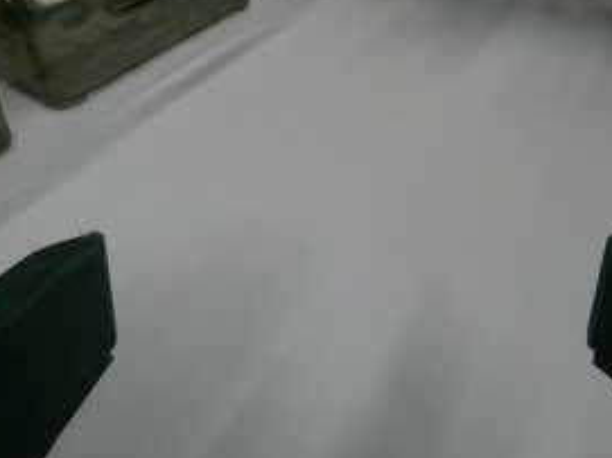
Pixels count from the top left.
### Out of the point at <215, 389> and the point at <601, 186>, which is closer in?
The point at <215, 389>.

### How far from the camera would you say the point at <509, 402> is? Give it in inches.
6.0 inches.

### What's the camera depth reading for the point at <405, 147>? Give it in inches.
9.0 inches.

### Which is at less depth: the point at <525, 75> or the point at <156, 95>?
The point at <156, 95>.

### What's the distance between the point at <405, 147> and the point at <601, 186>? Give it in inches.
3.7 inches.

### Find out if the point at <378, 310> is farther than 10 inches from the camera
No.

